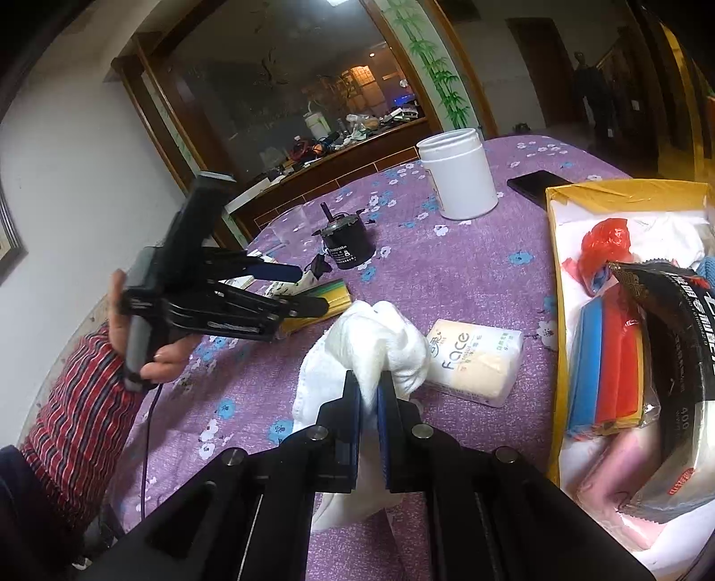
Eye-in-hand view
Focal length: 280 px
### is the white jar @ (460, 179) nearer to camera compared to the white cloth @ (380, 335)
No.

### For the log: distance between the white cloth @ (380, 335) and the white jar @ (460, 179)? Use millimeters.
256 mm.

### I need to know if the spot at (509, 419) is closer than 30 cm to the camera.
Yes.

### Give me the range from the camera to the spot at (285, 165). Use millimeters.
1347 mm.

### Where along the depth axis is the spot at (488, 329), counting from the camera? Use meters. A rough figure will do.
0.16 m.

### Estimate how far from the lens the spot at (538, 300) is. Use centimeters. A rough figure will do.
18 cm.

